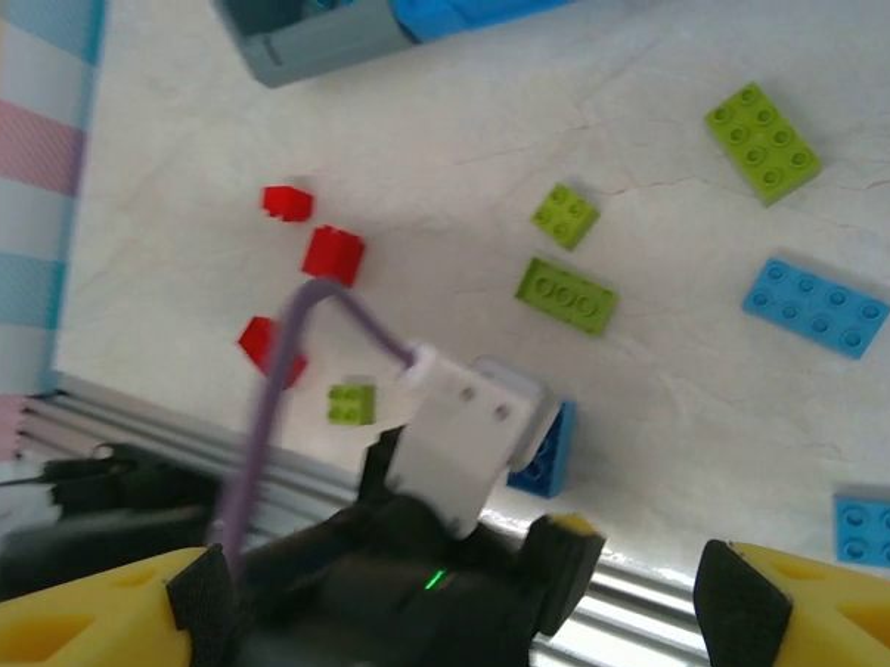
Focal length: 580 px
In the camera image, is it false that the red lego at (335, 251) isn't on the lime green brick at (762, 143)'s left?
yes

If a vertical line through the gripper splits the frame and I delete the piece lacking the lime green brick at (762, 143), is it the left or right piece that gets deleted?
left

